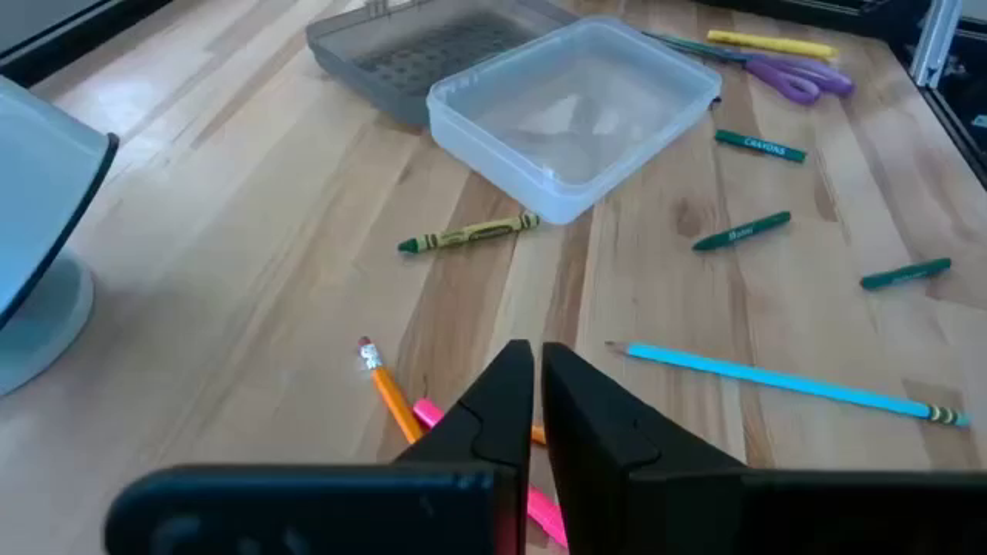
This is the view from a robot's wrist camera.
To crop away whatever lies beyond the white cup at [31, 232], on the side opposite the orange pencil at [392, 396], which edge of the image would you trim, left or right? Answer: Left
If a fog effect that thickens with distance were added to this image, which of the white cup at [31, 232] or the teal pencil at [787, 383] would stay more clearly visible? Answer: The white cup
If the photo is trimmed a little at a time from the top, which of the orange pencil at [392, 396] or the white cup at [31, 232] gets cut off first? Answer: The white cup
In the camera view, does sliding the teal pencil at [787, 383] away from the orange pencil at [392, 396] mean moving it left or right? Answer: Right
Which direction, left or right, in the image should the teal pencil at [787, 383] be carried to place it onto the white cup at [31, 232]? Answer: Left
